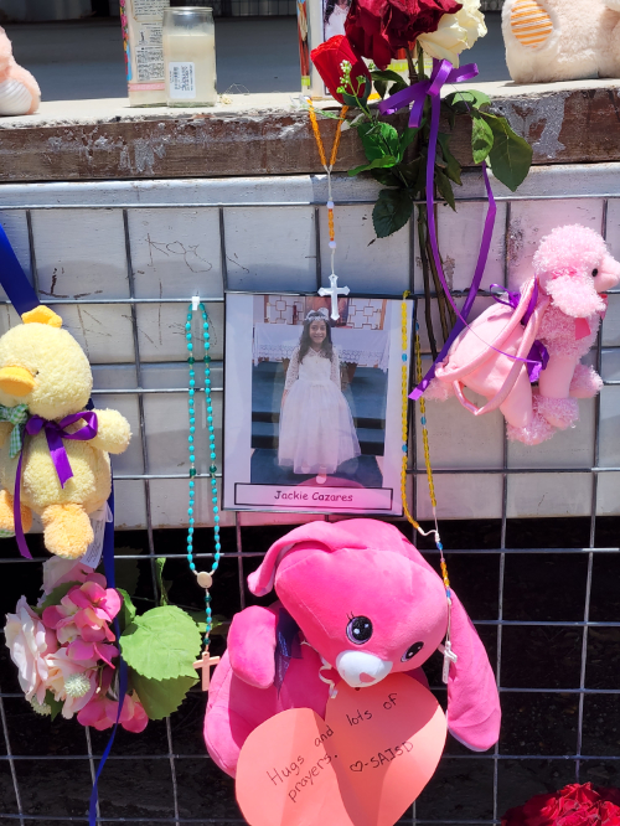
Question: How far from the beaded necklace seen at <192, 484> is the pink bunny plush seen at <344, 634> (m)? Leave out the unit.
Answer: 0.27

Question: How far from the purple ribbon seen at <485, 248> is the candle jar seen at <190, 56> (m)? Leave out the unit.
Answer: 0.40

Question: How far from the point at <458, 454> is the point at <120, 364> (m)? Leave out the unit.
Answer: 0.41

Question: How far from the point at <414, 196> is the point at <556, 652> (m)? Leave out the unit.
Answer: 0.74

